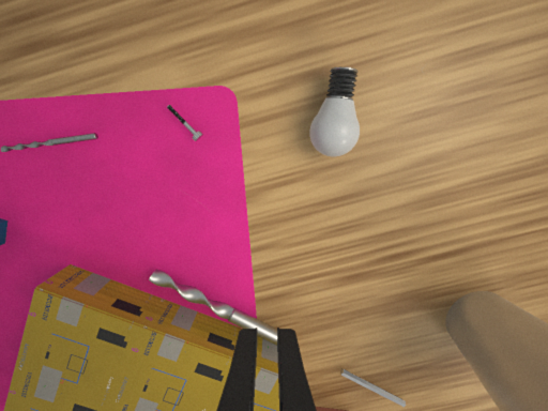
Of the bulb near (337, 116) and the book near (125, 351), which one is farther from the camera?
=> Farther: the book
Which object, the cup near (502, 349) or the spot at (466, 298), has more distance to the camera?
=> The farther one is the spot at (466, 298).
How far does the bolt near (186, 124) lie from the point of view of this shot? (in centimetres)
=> The depth is 18.8 centimetres.
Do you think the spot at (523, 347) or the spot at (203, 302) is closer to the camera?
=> The spot at (523, 347).
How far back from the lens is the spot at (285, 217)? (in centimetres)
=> It's 21.1 centimetres away.
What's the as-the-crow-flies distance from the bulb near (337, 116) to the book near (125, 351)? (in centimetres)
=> They're about 21.0 centimetres apart.
